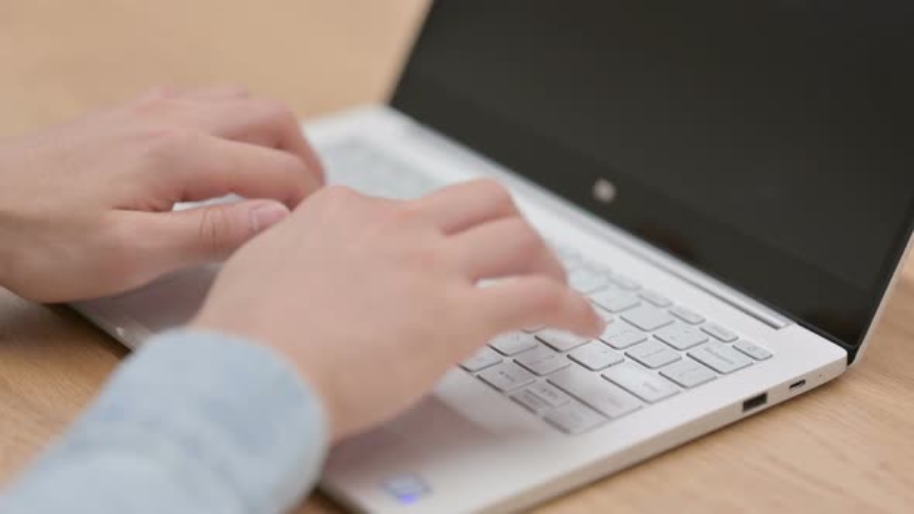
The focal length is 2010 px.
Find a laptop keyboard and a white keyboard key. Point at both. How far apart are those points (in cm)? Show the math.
Laptop keyboard: at (570, 361), depth ≈ 75.4 cm
White keyboard key: at (595, 392), depth ≈ 73.5 cm
Difference across the image ≈ 1.3 cm
Depth difference = 75.4 - 73.5 = 1.9 cm
Total distance = √(difference across the image² + depth difference²) = √(1.3² + 1.9²) = 2.3 cm
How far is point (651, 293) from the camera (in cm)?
81.5
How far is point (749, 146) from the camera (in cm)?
83.0
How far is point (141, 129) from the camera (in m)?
0.810
